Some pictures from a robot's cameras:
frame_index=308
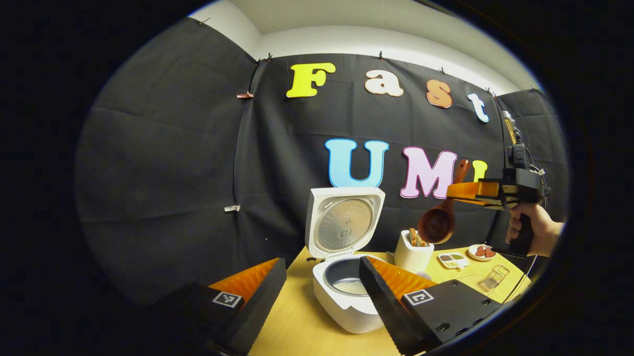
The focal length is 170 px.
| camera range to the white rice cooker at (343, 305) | 9.8 in |
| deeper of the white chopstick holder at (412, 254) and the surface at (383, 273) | the white chopstick holder at (412, 254) |
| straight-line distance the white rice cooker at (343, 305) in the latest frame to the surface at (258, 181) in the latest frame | 31.0 in |
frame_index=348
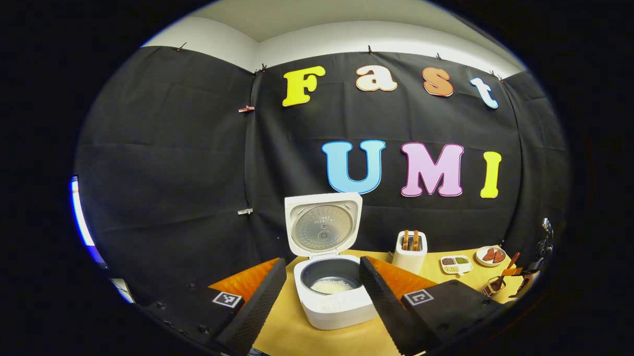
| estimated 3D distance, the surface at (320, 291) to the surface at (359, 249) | 18.4 in |
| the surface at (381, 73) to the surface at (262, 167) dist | 38.5 in |
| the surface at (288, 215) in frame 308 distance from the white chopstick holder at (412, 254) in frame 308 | 25.8 in |
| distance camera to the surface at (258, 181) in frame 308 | 34.6 in |
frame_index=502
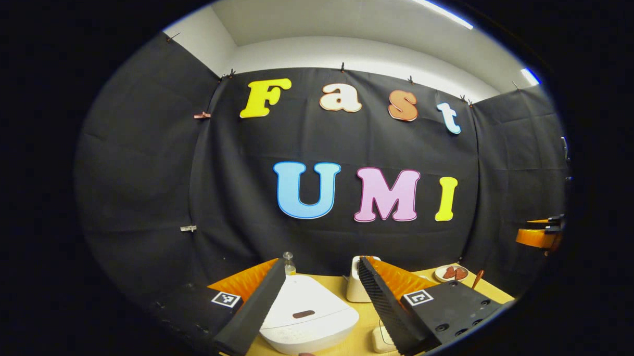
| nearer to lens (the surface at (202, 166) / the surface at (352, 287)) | the surface at (352, 287) |
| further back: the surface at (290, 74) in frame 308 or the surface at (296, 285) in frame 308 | the surface at (290, 74) in frame 308 |
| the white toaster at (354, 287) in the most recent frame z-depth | 18.3 in |
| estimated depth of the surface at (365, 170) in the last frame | 31.7 in |
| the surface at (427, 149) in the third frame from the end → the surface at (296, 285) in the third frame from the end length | 38.0 in |
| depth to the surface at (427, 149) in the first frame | 30.2 in |
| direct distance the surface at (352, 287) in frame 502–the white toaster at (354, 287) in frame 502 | 0.4 in |
